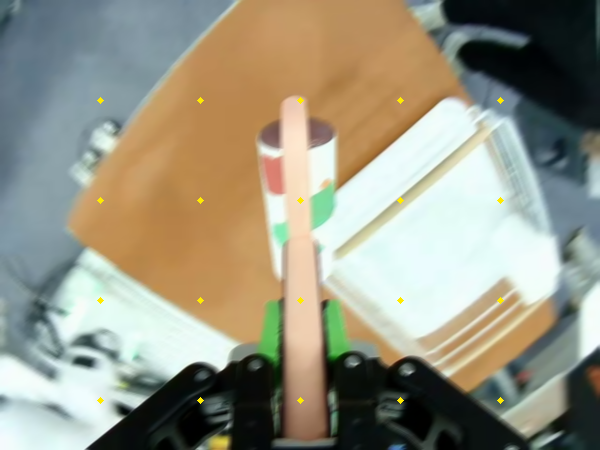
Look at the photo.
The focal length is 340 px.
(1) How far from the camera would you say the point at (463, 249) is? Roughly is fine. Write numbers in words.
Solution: Six hundred ten millimetres.
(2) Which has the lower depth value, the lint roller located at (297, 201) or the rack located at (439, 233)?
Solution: The lint roller.
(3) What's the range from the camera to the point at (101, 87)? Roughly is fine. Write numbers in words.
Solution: One thousand sixty-five millimetres.
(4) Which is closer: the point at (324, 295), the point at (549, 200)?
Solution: The point at (324, 295).
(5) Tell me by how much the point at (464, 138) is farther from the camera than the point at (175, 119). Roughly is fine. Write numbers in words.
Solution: Seventy-five millimetres.
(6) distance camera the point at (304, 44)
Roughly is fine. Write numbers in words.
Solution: Three hundred ninety-four millimetres.
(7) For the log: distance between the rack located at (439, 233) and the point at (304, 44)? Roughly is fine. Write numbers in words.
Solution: Three hundred ninety-seven millimetres.
